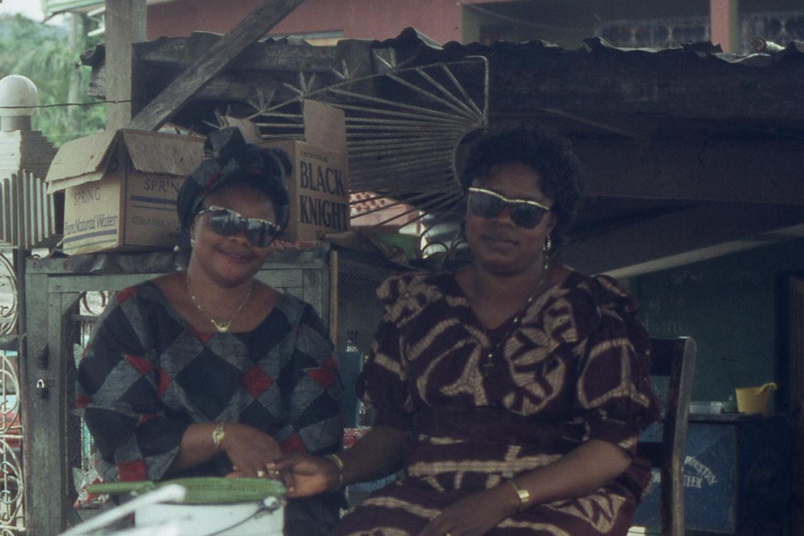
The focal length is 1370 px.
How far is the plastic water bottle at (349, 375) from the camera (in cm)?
476.8
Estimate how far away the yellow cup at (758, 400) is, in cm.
551.6
